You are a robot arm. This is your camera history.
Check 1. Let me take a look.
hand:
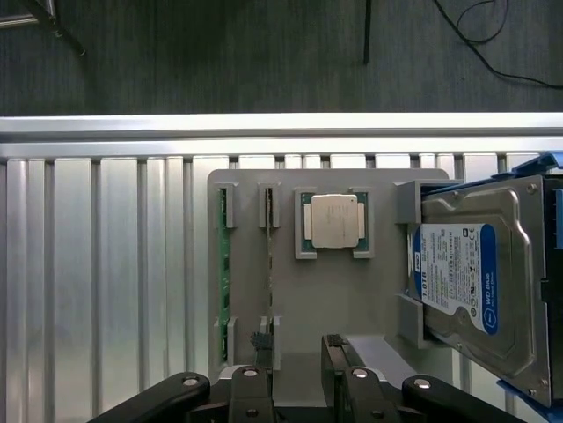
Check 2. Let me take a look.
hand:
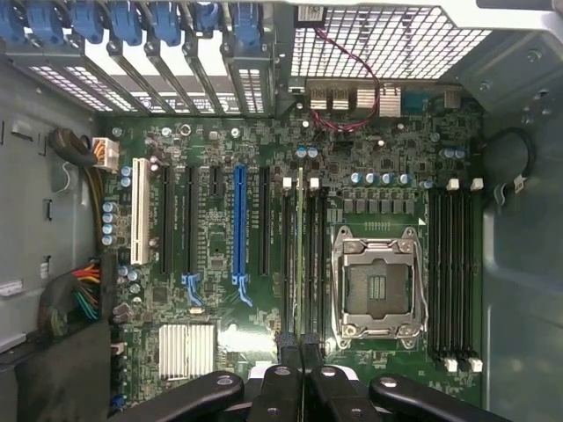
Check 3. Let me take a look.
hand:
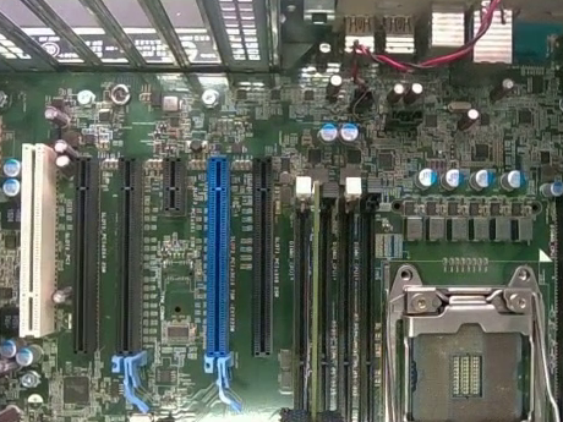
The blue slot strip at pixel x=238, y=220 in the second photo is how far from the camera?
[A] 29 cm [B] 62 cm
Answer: A
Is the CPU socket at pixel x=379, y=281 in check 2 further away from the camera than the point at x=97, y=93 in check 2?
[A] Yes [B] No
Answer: A
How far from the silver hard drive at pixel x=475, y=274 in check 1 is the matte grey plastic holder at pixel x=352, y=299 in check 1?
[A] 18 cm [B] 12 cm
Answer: B
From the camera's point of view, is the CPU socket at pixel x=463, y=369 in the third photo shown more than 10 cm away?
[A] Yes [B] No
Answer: A
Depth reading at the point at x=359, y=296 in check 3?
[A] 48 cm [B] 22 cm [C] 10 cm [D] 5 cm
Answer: B
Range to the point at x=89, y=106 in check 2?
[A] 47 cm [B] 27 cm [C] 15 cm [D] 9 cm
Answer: B
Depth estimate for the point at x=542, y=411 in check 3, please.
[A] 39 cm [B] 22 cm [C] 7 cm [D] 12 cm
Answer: B
